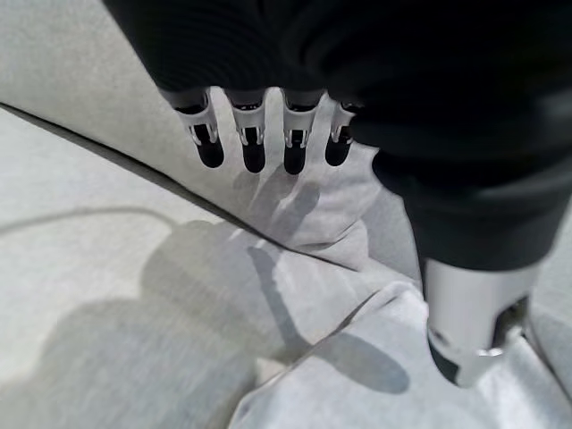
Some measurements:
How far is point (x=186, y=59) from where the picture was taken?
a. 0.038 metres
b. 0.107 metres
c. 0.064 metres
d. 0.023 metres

c.

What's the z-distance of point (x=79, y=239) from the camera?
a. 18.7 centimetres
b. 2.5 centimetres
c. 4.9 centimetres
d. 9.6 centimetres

a.

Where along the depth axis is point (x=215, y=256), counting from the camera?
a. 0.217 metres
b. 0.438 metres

a.

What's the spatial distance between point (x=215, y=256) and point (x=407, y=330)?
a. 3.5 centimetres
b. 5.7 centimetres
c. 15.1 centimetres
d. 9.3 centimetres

c.

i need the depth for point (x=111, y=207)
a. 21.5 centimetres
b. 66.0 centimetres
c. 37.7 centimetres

a.

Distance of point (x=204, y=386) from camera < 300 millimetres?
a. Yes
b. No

a.

